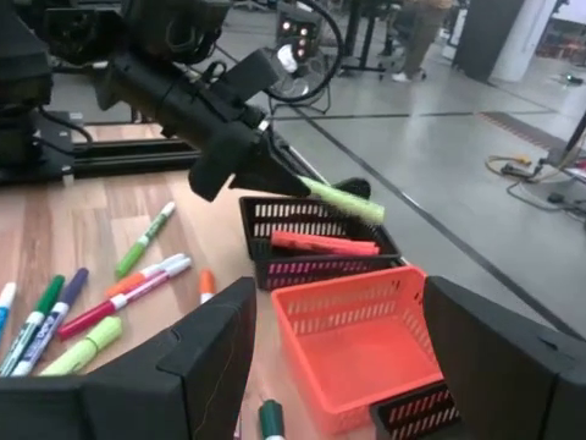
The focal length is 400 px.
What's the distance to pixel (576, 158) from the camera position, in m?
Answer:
3.076 m
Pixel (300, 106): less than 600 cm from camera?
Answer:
Yes
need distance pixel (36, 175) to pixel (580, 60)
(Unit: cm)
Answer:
599.4 cm
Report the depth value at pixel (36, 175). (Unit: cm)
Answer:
48.5 cm
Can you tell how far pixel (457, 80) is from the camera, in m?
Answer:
5.149 m
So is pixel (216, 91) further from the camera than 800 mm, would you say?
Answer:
No
